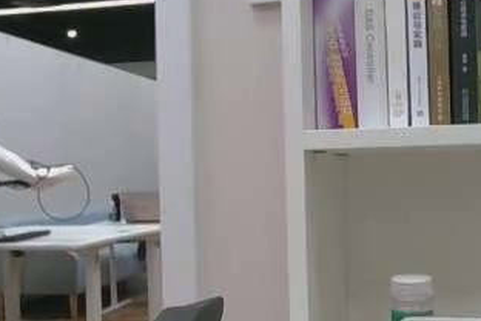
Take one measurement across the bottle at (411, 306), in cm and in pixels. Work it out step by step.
Physical size ≈ 3.8 cm
Edges: (392, 306), (432, 306)
Size in the image = 432 - 392 = 40 px
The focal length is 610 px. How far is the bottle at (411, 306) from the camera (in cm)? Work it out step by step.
Distance from the camera = focal length · physical size / size in the image = 610 · 3.8 / 40 = 58.0 cm
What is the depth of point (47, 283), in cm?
429.0
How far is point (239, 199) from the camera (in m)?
0.829
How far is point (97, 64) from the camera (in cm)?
558.1
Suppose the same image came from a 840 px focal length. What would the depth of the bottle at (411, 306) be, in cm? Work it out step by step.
Distance from the camera = focal length · physical size / size in the image = 840 · 3.8 / 40 = 79.8 cm
